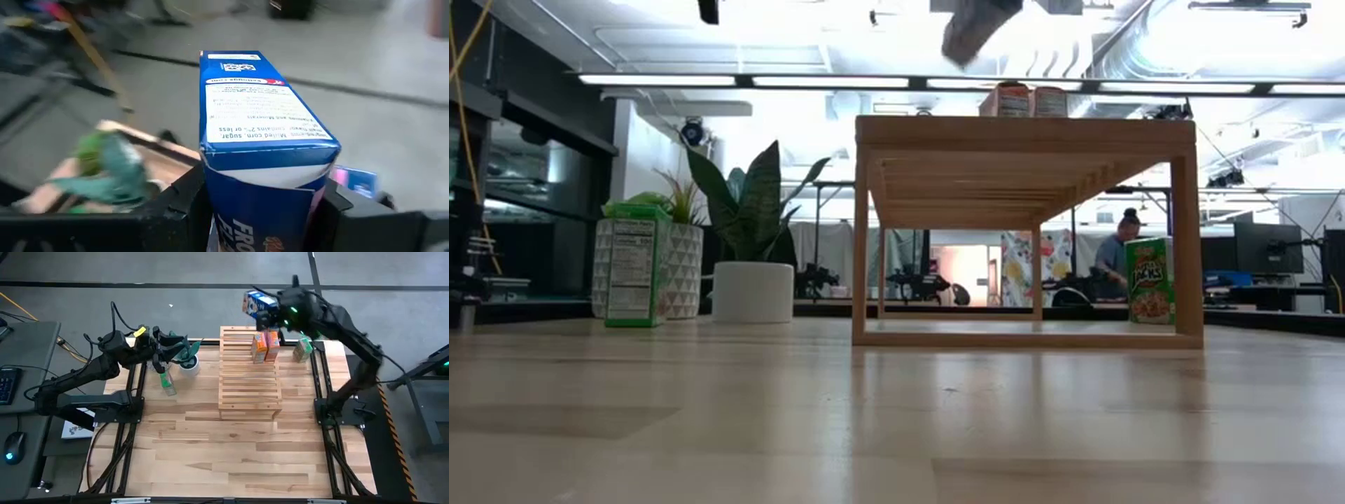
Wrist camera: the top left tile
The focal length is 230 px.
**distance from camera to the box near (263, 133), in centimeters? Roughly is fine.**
The depth is 6 centimetres.

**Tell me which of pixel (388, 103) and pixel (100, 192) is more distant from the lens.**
It would be pixel (388, 103).

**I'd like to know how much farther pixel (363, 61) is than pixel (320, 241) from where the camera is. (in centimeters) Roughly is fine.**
187 centimetres, approximately.

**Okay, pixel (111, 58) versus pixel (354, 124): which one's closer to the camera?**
The closer one is pixel (354, 124).

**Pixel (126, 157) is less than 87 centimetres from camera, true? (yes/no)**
Yes.

